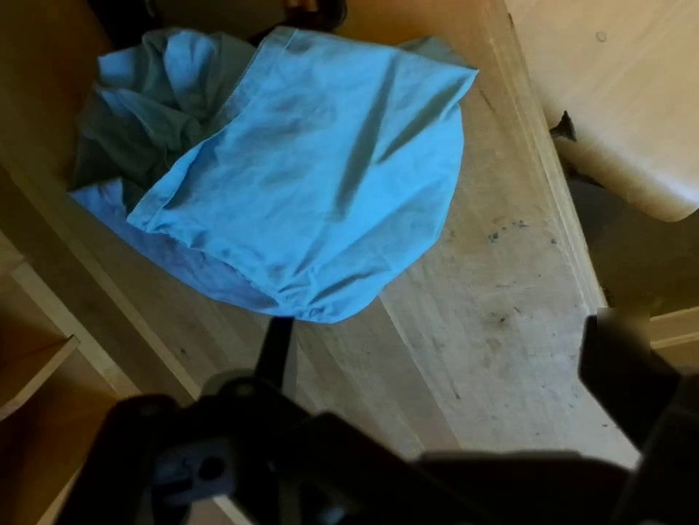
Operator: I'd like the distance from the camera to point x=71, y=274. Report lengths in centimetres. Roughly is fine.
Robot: 57 cm.
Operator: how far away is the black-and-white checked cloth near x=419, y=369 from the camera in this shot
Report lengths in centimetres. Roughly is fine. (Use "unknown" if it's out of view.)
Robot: unknown
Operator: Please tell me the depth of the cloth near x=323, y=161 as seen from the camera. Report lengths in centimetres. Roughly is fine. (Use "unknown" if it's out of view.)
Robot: 38 cm.
